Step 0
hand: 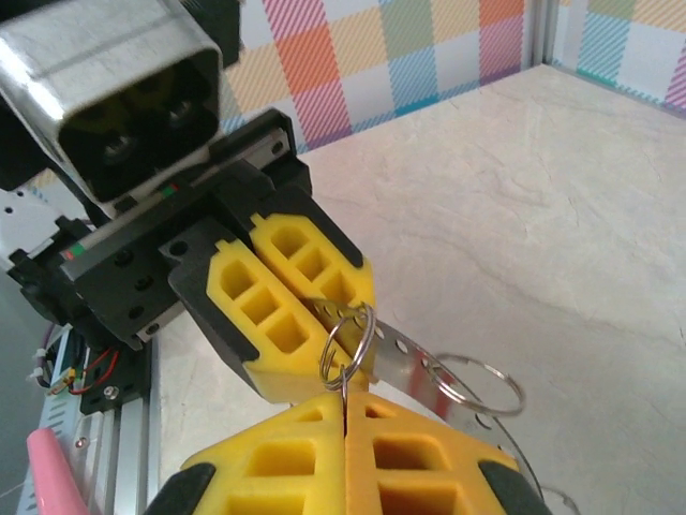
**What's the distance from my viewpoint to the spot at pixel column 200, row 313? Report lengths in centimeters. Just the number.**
12.5

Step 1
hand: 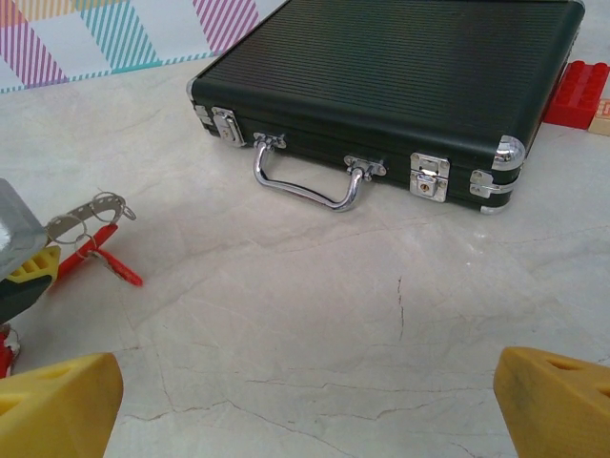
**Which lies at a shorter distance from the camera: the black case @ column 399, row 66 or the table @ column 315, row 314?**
table

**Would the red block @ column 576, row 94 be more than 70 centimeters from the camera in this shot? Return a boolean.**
false

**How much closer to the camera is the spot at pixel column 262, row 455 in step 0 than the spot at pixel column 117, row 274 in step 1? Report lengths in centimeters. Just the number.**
24.0

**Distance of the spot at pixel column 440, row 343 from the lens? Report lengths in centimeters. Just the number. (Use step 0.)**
38.7

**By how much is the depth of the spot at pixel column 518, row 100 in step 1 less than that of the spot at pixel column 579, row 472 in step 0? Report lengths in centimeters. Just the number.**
4.3

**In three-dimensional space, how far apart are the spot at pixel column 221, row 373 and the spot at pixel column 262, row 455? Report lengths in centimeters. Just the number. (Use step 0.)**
37.1

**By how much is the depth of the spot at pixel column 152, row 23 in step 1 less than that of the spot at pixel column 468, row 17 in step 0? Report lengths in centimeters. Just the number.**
16.7

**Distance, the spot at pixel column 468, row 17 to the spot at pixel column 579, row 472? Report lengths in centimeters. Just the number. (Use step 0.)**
70.2

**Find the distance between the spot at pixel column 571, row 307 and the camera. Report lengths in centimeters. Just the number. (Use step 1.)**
22.2

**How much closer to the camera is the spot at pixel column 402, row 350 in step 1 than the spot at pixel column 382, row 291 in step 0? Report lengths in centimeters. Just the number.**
22.2

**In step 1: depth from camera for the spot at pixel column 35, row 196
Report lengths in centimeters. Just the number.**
40.9

